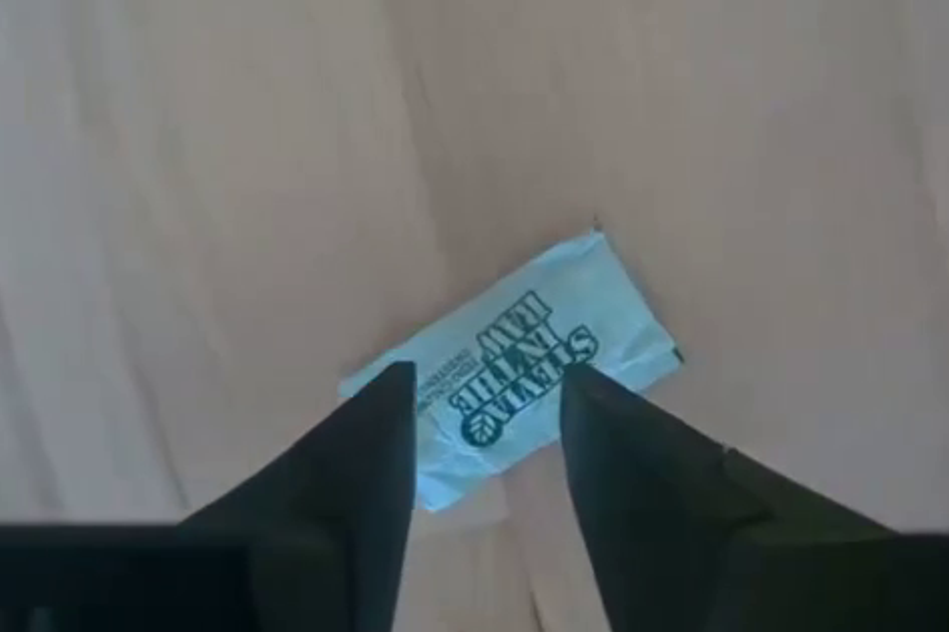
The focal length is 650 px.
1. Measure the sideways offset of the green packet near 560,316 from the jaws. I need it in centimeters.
Roughly 1.3 cm to the right for the green packet near 560,316.
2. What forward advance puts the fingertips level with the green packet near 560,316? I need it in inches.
0.6 in.
